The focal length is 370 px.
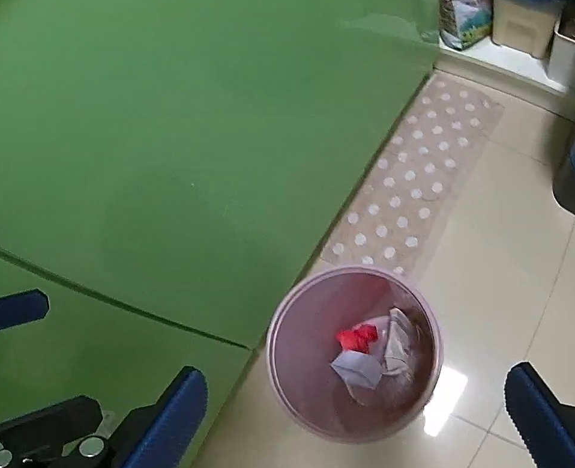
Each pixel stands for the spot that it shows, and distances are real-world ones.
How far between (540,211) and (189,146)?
2.304 ft

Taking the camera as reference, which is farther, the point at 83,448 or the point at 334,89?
the point at 334,89

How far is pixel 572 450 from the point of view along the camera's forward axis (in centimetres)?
5.3

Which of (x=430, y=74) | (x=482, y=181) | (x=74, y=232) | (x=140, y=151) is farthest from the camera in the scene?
(x=430, y=74)

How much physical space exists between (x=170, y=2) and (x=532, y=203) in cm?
76.1

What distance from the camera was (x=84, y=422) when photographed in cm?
11.0

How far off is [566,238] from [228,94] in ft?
2.31

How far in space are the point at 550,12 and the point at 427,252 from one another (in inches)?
24.90

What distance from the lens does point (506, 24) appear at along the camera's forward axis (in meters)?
0.68

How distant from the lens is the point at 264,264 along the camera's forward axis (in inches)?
22.86

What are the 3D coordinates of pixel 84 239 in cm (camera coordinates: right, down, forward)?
(-17.8, 0.1, 28.9)

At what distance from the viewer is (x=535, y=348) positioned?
0.56 metres

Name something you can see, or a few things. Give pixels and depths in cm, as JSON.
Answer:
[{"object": "pink bin", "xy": [288, 394], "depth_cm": 42.5}, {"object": "trash", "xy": [374, 350], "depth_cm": 55.2}]

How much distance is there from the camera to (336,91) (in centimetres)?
53.5

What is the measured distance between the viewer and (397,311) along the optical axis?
53.0 centimetres

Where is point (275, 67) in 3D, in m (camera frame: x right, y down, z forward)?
(-0.020, -0.193, 0.401)

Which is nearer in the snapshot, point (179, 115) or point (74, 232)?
point (74, 232)

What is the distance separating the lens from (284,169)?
20.28 inches
